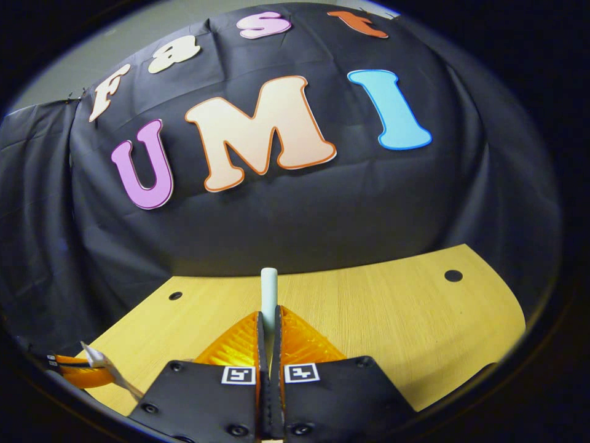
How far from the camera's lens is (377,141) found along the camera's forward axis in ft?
1.42

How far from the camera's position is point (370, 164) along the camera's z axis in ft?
1.48

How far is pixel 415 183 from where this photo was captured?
0.45 meters

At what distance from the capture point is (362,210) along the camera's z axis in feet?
1.62

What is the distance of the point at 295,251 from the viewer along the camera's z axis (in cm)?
56.0

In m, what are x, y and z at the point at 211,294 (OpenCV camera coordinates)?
(-0.258, 0.262, 0.539)

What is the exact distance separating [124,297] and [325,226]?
3.162 ft

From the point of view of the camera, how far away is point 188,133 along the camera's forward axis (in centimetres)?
44.6

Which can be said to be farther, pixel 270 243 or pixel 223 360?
pixel 270 243

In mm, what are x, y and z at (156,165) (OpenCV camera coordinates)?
(-417, -203, 471)

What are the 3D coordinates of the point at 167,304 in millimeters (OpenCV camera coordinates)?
(-412, 313, 495)

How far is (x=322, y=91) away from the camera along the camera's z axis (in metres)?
0.40

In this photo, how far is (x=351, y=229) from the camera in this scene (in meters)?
0.52

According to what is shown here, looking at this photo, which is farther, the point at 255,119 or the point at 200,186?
the point at 200,186

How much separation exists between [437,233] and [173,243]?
879 millimetres

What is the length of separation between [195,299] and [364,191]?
0.61 meters

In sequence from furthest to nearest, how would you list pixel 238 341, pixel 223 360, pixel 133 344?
1. pixel 133 344
2. pixel 238 341
3. pixel 223 360

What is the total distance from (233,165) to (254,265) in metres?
0.34

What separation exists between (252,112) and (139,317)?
2.599ft

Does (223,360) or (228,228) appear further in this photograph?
(228,228)

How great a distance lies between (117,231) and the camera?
50.9 centimetres

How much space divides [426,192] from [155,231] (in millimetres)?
874

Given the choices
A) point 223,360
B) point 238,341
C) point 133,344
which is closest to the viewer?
point 223,360
